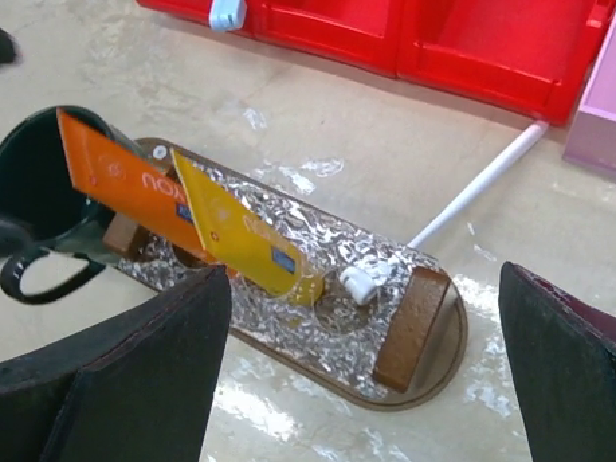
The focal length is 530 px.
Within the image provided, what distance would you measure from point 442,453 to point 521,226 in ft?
0.507

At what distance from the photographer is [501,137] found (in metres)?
0.360

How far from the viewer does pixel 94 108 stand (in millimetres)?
479

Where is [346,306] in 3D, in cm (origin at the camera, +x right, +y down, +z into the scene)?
(2.0, 3.9, 27.0)

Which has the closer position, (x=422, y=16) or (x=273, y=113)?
(x=422, y=16)

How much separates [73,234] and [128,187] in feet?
0.304

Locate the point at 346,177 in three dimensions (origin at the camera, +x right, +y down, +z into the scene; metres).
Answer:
(0.029, -0.039, 0.389)

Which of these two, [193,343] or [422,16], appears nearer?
[193,343]

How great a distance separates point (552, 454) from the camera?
0.334ft

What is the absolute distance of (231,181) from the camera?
30.9 cm

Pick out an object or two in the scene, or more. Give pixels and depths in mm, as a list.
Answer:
- table (42, 23): 526 mm

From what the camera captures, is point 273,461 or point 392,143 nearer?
point 273,461

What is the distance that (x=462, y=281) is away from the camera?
34.6 centimetres

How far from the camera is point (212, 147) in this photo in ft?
1.418

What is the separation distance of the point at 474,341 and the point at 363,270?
0.113m

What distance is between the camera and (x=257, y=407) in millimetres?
369

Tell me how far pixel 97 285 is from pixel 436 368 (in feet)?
0.891

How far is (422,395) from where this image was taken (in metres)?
0.311
